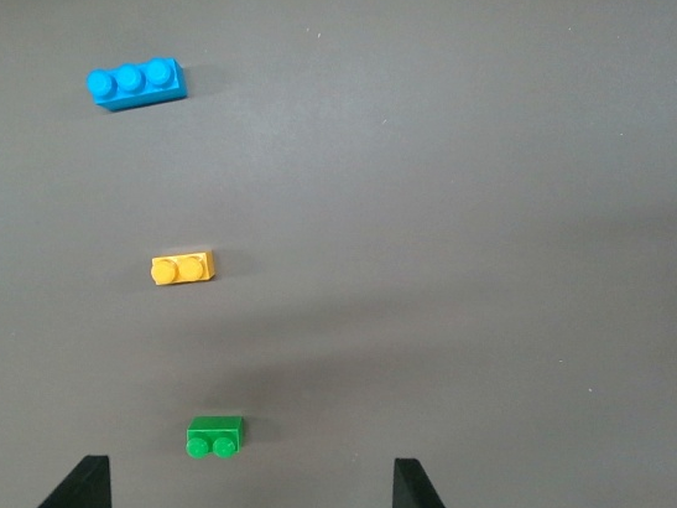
(1) If rows were numbered upward starting from the bottom edge, which of the yellow block at <182, 269> or the green two-stud brick at <214, 437> would be in a higher-numbered row?
Solution: The yellow block.
(2) If a banner gradually covered the image from the top down, which of the yellow block at <182, 269> or the green two-stud brick at <214, 437> would be hidden first?
Solution: The yellow block.
